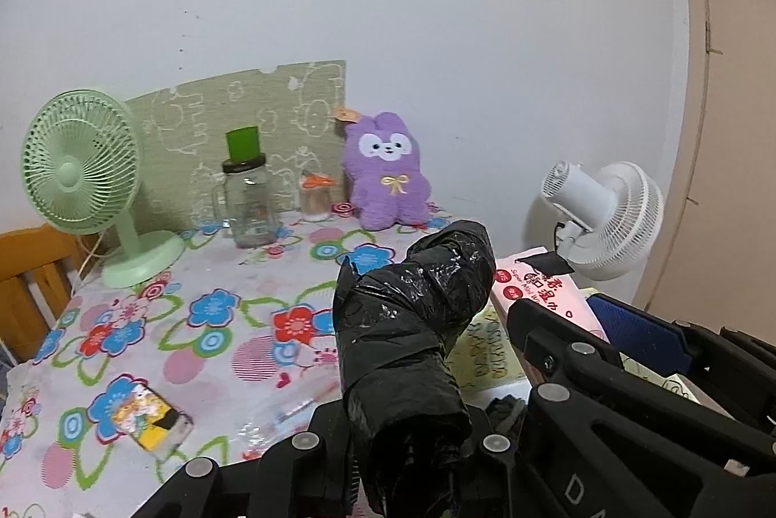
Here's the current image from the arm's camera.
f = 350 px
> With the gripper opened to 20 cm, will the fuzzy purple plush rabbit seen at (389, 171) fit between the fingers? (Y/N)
Y.
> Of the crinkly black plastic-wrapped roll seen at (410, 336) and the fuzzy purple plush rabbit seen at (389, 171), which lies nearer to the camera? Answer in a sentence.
Looking at the crinkly black plastic-wrapped roll seen at (410, 336) and the fuzzy purple plush rabbit seen at (389, 171), what sits nearer the lens is the crinkly black plastic-wrapped roll.
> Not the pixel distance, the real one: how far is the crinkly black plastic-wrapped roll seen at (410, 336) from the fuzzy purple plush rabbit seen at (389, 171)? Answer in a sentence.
The real-world distance between the crinkly black plastic-wrapped roll seen at (410, 336) and the fuzzy purple plush rabbit seen at (389, 171) is approximately 0.503 m.
